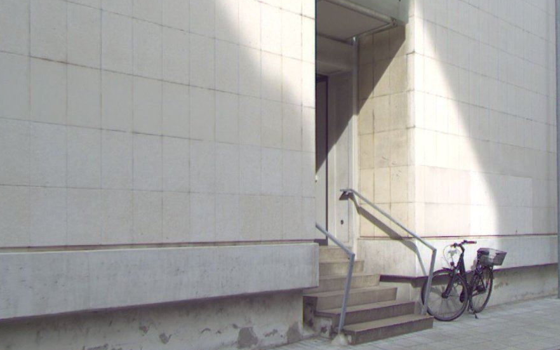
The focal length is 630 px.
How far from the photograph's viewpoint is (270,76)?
6973 mm

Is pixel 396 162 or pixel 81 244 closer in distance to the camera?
pixel 81 244

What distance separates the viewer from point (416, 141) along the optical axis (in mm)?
8774

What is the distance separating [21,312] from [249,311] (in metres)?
2.47

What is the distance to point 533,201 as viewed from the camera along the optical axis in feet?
36.1

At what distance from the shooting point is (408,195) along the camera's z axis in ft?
28.9

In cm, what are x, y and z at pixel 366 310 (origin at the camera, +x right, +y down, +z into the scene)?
(107, 160, 760)

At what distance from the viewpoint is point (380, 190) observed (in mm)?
9183

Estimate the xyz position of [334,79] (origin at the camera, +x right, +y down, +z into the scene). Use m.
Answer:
(0.86, -1.42, 9.88)

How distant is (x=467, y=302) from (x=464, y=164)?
6.61ft

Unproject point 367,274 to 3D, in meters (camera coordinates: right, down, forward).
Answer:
(1.22, 1.32, 8.61)

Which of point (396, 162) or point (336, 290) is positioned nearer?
point (336, 290)

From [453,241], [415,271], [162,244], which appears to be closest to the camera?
[162,244]

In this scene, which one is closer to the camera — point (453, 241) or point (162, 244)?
point (162, 244)

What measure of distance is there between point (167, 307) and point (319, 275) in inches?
76.5

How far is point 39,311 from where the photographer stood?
16.8ft

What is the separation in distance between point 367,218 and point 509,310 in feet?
8.58

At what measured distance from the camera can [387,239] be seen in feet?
29.6

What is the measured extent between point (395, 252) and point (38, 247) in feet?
17.0

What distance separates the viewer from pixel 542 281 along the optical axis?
11370 mm

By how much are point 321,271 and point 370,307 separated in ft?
3.31

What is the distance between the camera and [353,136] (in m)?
9.51

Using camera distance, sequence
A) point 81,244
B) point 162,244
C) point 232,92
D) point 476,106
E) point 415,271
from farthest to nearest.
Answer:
point 476,106
point 415,271
point 232,92
point 162,244
point 81,244
